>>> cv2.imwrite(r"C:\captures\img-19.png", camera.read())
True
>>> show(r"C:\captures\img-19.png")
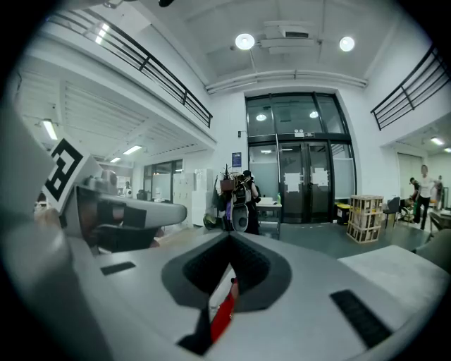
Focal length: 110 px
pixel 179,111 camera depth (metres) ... 1.84
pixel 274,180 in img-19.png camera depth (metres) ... 2.93
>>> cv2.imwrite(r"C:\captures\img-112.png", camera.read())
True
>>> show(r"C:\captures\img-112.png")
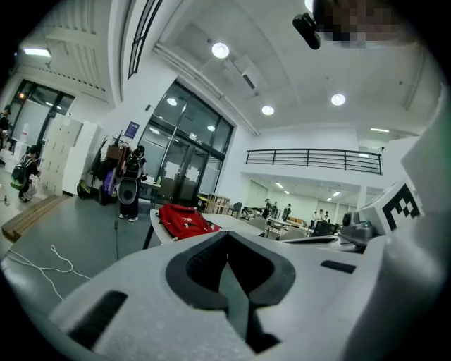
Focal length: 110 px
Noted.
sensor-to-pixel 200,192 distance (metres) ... 4.35
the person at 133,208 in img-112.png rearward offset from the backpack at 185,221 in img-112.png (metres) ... 1.03
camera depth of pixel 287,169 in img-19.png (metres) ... 2.86
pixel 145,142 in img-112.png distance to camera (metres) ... 2.66
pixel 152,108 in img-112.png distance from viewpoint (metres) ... 2.37
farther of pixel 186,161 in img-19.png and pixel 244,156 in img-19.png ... pixel 186,161 in img-19.png
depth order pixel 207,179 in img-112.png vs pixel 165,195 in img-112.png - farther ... pixel 207,179 in img-112.png
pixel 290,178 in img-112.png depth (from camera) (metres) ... 4.13
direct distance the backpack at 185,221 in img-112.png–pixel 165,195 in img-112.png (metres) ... 3.23
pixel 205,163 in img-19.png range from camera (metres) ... 3.30
